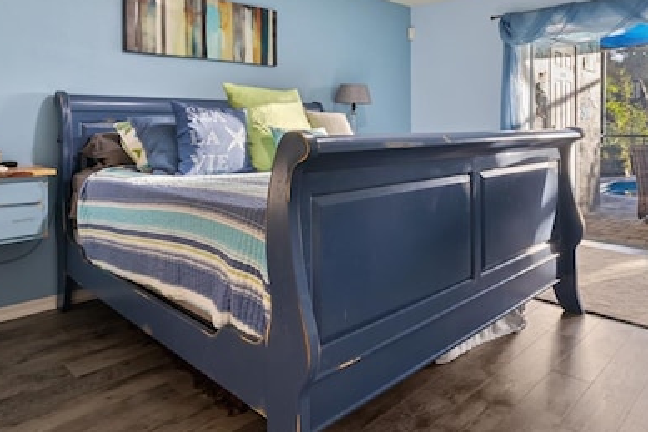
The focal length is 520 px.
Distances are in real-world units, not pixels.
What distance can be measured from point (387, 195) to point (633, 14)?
3.53 metres

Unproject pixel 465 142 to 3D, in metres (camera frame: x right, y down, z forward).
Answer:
(0.49, -0.25, 1.75)

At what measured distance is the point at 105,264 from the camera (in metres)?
2.40

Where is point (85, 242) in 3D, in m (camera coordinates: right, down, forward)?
(-1.17, 0.13, 2.63)

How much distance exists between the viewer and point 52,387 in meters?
2.11

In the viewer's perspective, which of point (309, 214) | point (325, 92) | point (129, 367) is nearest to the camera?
point (309, 214)

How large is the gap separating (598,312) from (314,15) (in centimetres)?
318

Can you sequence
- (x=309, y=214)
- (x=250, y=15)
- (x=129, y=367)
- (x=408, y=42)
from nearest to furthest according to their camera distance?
(x=309, y=214) → (x=129, y=367) → (x=250, y=15) → (x=408, y=42)

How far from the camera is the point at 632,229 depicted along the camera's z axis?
471cm

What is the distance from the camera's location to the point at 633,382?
197cm

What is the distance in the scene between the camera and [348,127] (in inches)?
152

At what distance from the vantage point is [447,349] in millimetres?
1799

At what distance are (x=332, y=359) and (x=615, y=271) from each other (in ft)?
9.69

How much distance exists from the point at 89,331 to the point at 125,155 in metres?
0.99

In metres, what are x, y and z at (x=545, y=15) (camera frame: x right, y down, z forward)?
(1.92, -1.73, 4.37)

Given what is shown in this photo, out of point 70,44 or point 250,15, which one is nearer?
point 70,44

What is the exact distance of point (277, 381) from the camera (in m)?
1.31

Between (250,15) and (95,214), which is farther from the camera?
(250,15)

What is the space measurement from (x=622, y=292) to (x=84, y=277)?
307cm

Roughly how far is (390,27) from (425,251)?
4.06 metres

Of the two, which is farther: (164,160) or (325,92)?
(325,92)

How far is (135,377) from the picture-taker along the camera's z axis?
85.8 inches

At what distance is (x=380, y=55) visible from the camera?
16.7 ft
